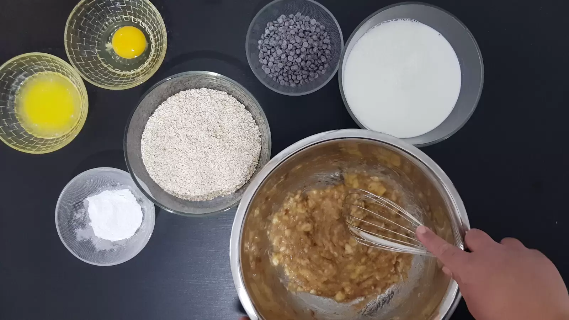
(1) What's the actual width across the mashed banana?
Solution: About 139 millimeters.
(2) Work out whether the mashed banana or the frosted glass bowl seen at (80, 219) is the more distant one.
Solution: The frosted glass bowl.
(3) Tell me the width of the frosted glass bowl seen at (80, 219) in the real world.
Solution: About 113 millimeters.
